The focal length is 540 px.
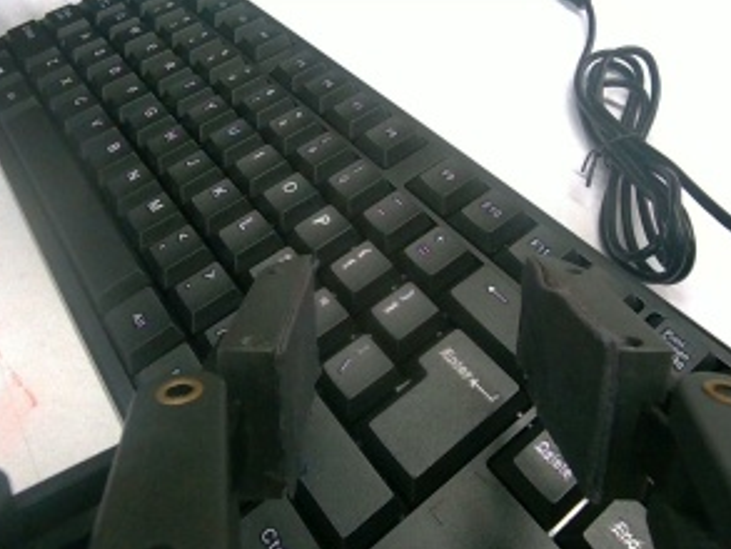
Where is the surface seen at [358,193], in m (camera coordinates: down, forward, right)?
(-0.025, 0.168, -0.002)

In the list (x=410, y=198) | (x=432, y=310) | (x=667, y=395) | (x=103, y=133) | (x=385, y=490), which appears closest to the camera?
(x=667, y=395)

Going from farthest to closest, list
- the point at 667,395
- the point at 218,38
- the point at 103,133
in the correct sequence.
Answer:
1. the point at 218,38
2. the point at 103,133
3. the point at 667,395

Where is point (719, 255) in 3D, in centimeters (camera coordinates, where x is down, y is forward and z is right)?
(-0.6, 16.9, 11.2)

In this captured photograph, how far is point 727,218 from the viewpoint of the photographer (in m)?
0.141

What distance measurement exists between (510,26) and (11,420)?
25.7cm

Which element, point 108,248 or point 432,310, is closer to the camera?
point 432,310

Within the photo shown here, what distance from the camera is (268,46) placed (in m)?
0.224

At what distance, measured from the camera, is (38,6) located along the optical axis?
12.08 inches

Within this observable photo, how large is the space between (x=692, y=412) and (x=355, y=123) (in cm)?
15.0

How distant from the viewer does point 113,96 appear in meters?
0.215

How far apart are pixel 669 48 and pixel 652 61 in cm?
4.0

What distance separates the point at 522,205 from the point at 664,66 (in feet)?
0.427

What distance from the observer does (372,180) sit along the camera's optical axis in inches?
6.70

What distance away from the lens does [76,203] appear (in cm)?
18.3

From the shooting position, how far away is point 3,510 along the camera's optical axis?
0.056 metres

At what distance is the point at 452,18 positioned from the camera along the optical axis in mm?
266

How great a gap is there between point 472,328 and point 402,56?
6.27 inches

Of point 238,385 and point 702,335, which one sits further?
point 702,335

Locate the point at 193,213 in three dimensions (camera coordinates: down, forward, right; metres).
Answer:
(-0.020, 0.175, -0.055)

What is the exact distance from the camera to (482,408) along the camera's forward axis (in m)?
0.125

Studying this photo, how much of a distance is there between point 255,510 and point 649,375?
0.285ft

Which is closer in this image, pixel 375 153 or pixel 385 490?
pixel 385 490
